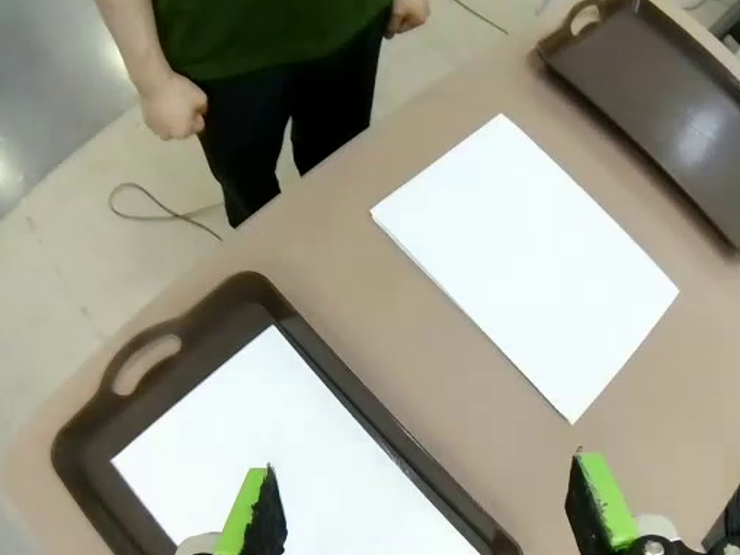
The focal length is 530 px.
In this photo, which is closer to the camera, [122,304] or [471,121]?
[471,121]

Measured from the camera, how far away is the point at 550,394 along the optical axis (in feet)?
1.621

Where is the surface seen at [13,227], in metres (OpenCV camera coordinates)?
(-1.208, -0.186, 1.493)

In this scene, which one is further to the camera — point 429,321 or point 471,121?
point 471,121

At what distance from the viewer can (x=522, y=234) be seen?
1.801ft

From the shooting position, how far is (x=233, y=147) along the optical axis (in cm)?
81.8

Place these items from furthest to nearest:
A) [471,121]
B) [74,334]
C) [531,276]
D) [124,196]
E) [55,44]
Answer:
[55,44]
[124,196]
[74,334]
[471,121]
[531,276]

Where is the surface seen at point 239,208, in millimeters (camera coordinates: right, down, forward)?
(-272, -145, 1065)

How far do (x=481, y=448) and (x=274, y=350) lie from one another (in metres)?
0.220

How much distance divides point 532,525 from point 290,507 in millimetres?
233

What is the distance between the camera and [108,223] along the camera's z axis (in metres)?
1.506

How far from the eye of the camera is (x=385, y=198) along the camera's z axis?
1.827 ft

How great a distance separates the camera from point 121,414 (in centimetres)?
46.5

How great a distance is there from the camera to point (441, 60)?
68.97 inches

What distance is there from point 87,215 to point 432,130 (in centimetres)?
134.1

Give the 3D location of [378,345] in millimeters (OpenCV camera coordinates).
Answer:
(8, 65, 505)

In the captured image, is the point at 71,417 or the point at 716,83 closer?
the point at 71,417

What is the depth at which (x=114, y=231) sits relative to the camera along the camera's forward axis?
149.7 centimetres

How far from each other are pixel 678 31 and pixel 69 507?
1021 mm

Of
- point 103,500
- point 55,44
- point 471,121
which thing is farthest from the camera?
point 55,44

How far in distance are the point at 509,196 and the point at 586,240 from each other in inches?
3.93

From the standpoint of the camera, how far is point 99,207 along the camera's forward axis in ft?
4.991

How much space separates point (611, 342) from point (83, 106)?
185.9 cm
